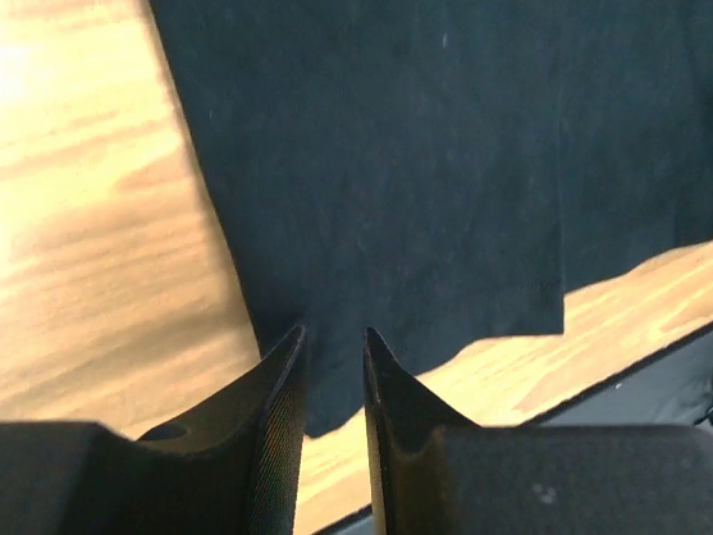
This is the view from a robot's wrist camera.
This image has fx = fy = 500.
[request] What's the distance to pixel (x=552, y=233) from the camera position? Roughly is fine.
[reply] 8 inches
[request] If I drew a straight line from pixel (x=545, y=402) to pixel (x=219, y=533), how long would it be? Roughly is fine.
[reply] 10 inches
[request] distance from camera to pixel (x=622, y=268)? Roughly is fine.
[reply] 9 inches
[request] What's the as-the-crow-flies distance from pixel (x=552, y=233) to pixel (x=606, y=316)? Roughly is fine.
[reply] 4 inches
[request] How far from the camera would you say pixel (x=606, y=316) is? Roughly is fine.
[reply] 10 inches
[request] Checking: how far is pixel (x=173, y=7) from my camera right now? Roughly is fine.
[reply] 5 inches
